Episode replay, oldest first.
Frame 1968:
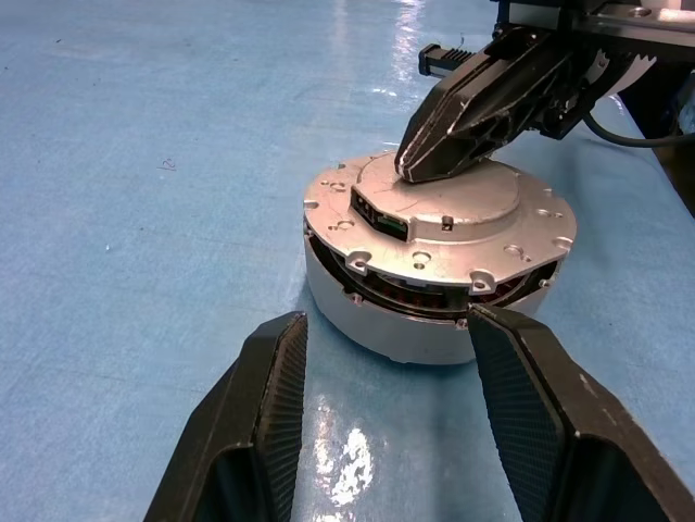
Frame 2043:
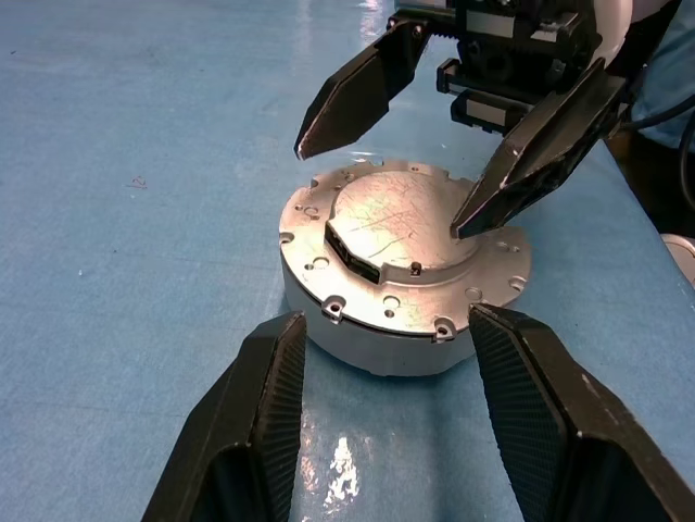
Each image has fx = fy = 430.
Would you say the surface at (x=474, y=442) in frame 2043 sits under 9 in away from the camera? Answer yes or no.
Yes
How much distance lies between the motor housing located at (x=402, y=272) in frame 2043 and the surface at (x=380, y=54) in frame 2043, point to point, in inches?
They're about 3.3 in apart.
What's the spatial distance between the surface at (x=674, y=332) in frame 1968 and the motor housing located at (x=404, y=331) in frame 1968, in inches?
roughly 4.7 in
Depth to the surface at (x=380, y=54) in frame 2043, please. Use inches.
Close to 6.1 in.
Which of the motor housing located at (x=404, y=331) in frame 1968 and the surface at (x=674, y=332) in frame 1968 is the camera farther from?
The farther one is the surface at (x=674, y=332) in frame 1968.
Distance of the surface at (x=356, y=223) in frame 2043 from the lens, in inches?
Looks like 5.8 in.
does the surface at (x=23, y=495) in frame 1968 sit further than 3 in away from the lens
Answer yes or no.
Yes
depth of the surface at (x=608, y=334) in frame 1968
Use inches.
Estimated at 6.4 in.
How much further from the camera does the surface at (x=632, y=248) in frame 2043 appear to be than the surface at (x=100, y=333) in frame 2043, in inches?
The surface at (x=632, y=248) in frame 2043 sits 2.0 in further back.
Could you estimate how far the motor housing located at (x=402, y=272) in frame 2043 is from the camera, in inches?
Its depth is about 5.4 in.
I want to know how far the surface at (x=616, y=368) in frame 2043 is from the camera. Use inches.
The surface at (x=616, y=368) in frame 2043 sits about 6.4 in away.
